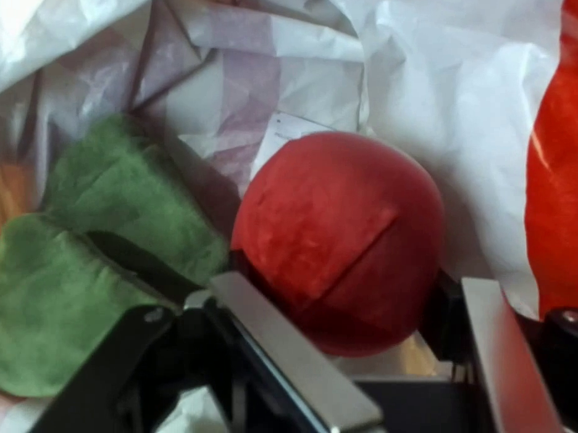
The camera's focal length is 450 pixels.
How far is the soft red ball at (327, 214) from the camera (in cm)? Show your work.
Actual size: about 6.4 cm
Edge pixels: (271, 158), (422, 309)
Size in pixels = sqrt((422 - 271)^2 + (309 - 158)^2) = 214 px
Distance = focal length * actual size / size in pixels = 450 * 6.4 / 214 = 13.5 cm
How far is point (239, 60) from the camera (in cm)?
17.0
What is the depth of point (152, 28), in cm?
16.2
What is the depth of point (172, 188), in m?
0.18
